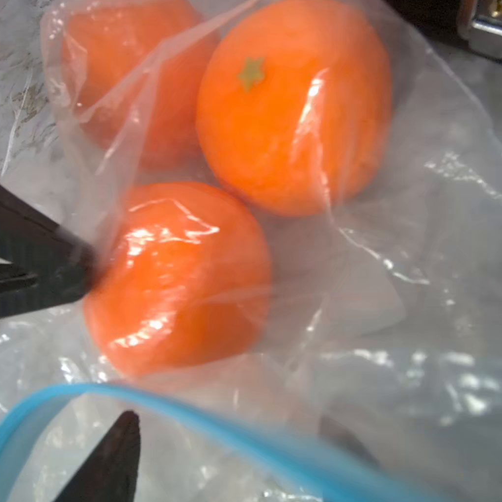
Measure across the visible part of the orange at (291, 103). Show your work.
Physical size ≈ 6.9 cm
Edge pixels: (201, 83), (387, 125)
Size in pixels = √((387 - 201)² + (125 - 83)²) = 191 px
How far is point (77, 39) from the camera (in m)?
0.14
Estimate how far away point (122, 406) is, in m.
0.16
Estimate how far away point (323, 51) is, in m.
0.11
